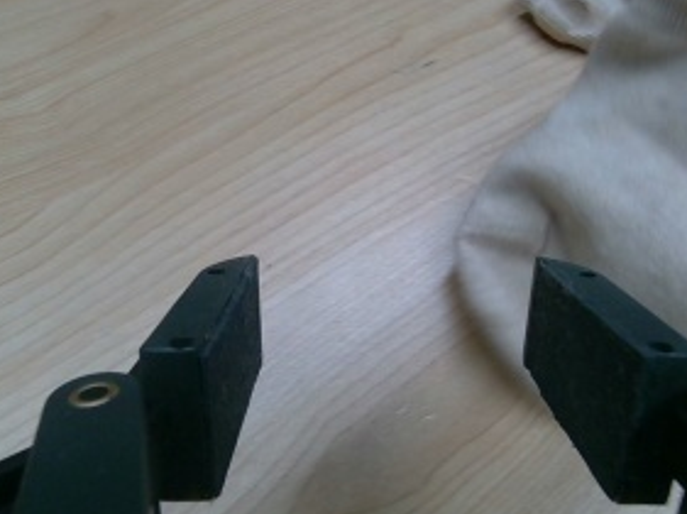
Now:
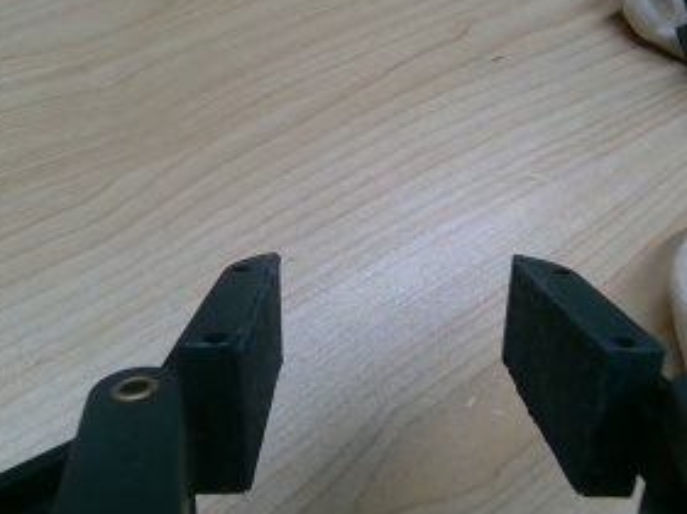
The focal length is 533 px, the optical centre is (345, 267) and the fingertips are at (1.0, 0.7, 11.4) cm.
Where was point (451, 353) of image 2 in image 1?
[382, 361]
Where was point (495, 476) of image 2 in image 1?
[426, 481]
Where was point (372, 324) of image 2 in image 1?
[304, 336]
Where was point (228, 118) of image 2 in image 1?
[161, 137]
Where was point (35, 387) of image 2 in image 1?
out of view
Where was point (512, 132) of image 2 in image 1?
[444, 135]
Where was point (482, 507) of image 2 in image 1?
out of view
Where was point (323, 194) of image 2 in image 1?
[256, 208]
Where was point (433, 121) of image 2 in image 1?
[367, 129]
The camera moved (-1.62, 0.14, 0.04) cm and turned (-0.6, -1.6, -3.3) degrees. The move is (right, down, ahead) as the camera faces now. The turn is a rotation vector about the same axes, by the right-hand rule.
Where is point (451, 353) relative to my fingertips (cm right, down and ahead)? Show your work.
Match in image 1: (382, 361)
Lens distortion: small
Without the rotation = (382, 361) rotated by (0.6, 1.6, 3.3) degrees = (392, 358)
Disparity in x = 392 - 451 = -59 px
Pixels from centre = 392 - 345 = 47 px
Depth = (focal length * move right - pixels from centre * move ahead) / disparity = (533 * (-1.62) - 47 * 0.04) / (-59) = (-863.46 - 1.88) / (-59) = -865.34 / (-59) = 14.7 cm
Right of the camera = (x - centre x) * depth / focal length = (451 - 345) * 14.7 / 533 = 2.9 cm
Down from the camera = (y - centre y) * depth / focal length = (353 - 267) * 14.7 / 533 = 2.4 cm
Offset = (right, down, depth) - fingertips = (2.9, 2.4, 14.7) - (1.0, 0.7, 11.4) = (1.9, 1.7, 3.3) cm
Would closing now pinch that exact spot? no
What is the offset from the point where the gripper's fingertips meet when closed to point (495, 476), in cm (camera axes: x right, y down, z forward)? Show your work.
Match in image 1: (426, 481)
Lens distortion: small
Without the rotation = (426, 481) rotated by (0.6, 1.6, 3.3) degrees = (429, 480)
Disparity in x = 429 - 495 = -66 px
Pixels from centre = 429 - 345 = 84 px
Depth = (focal length * move right - pixels from centre * move ahead) / disparity = (533 * (-1.62) - 84 * 0.04) / (-66) = (-863.46 - 3.36) / (-66) = -866.82 / (-66) = 13.1 cm
Right of the camera = (x - centre x) * depth / focal length = (495 - 345) * 13.1 / 533 = 3.7 cm
Down from the camera = (y - centre y) * depth / focal length = (476 - 267) * 13.1 / 533 = 5.1 cm
Offset = (right, down, depth) - fingertips = (3.7, 5.1, 13.1) - (1.0, 0.7, 11.4) = (2.7, 4.4, 1.7) cm
Would closing now pinch that exact spot? no
